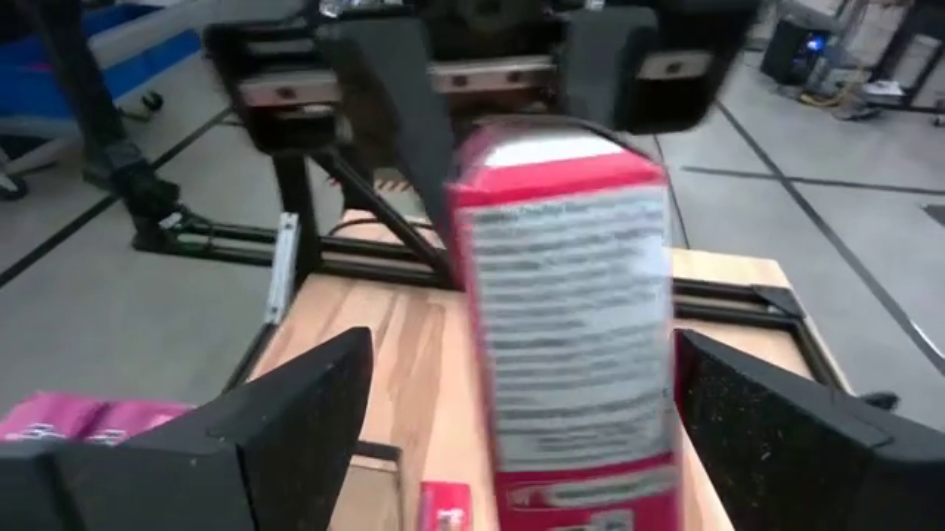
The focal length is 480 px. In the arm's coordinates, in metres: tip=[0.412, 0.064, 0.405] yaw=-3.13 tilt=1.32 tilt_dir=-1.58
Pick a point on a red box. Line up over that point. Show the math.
Red box: pixel (555, 193)
Going straight down, the gripper lands at: (523, 348)
Error right in the image ~ 0.001 m
Error up in the image ~ -0.004 m
Image right, in the arm's axes = (cos(yaw), sin(yaw)) = (cos(-3.13), sin(-3.13)) = (-1.000, -0.012)
Image up, in the arm's axes = (-sin(yaw), cos(yaw)) = (0.012, -1.000)
Move = error right * image right + error up * image up = 0.001 * (-1.000, -0.012) + (-0.004) * (0.012, -1.000) = (-0.001, 0.004) m
Target = tip + move = (0.412, 0.064) + (-0.001, 0.004) = (0.411, 0.068) m
Length of the move = sqrt((-0.001)**2 + 0.004**2) = 0.004 m
Lined up before moving (within 0.02 m)? 0.004 < 0.02, so yes
